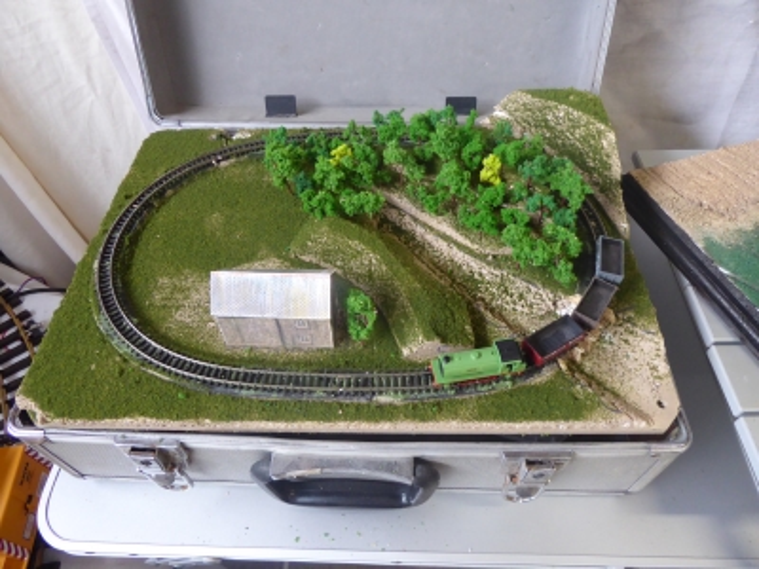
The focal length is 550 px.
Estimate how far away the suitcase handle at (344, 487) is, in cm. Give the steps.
Endpoints: (251, 475), (439, 481)
Real size ≈ 11.9 cm
Apparent size = √((439 − 251)² + (481 − 475)²) = 188 px
Distance = focal length × real size / apparent size = 550 × 11.9 / 188 = 34.8 cm
